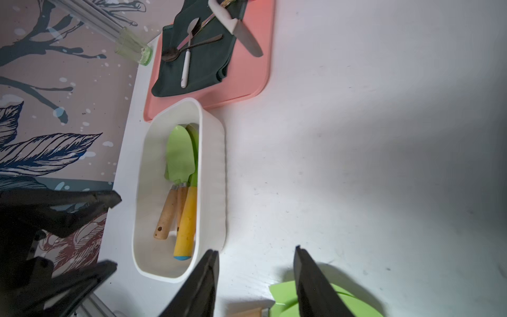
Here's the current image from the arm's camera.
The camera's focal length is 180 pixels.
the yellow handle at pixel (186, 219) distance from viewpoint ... 0.27 m
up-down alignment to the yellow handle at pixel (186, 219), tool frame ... 0.11 m down
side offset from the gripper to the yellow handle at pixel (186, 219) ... 0.10 m left
